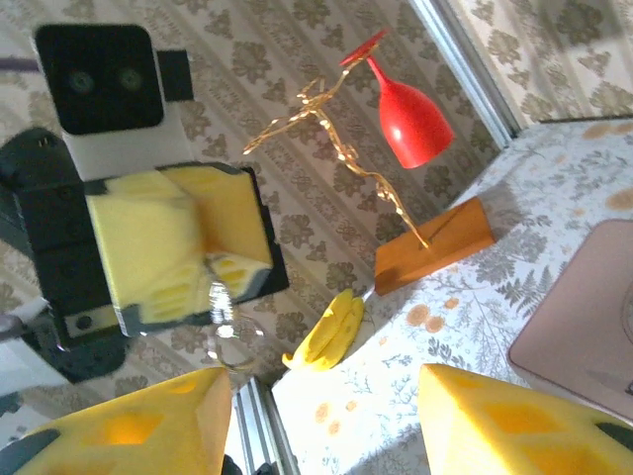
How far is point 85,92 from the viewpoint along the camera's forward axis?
0.510 ft

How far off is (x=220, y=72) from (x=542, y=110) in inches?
23.22

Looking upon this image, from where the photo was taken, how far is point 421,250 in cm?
66.5

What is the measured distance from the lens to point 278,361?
30.74 inches

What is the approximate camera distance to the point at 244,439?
65.3 cm

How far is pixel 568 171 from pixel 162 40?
0.661m

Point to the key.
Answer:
(222,317)

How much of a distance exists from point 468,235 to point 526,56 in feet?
1.094

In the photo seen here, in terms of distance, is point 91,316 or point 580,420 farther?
point 91,316

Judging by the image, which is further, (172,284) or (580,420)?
(172,284)

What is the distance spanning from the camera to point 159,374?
71.1cm

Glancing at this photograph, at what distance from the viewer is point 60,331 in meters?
0.157

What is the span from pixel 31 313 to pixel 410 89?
18.65 inches

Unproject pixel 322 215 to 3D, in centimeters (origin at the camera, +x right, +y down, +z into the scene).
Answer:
(0.7, -4.2, 74.6)

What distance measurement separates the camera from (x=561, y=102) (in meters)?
0.671

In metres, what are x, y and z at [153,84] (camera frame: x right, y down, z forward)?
(-0.073, -0.067, 0.168)

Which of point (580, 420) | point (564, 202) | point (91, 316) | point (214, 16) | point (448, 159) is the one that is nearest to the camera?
point (580, 420)

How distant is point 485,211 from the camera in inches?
25.63
